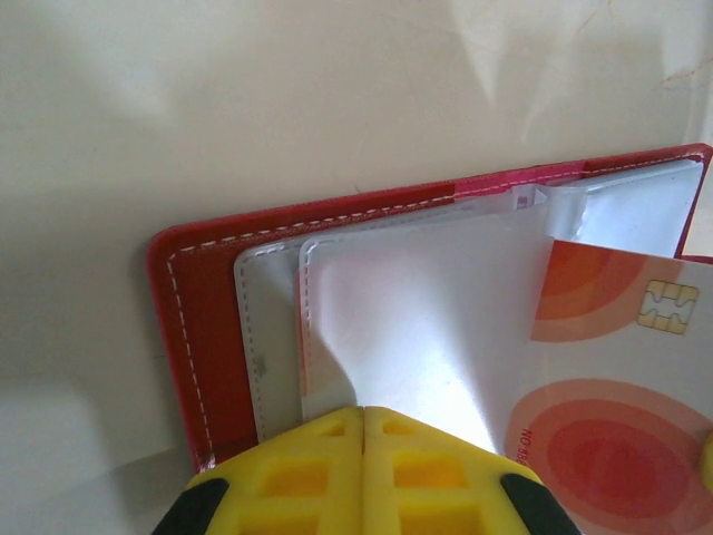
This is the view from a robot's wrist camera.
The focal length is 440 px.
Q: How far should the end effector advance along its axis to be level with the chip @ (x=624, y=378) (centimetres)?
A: 0.6 cm more.
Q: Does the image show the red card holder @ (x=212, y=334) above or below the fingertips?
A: The red card holder @ (x=212, y=334) appears above the fingertips in the image.
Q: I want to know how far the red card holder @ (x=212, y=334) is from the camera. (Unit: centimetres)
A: The depth is 7.1 cm.
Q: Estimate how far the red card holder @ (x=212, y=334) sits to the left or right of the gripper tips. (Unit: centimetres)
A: I'd say 2.5 cm left.
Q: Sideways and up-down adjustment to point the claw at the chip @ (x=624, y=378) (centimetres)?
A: Jog 5.7 cm right and 0.9 cm up.
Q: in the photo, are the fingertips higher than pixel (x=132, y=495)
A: Yes.
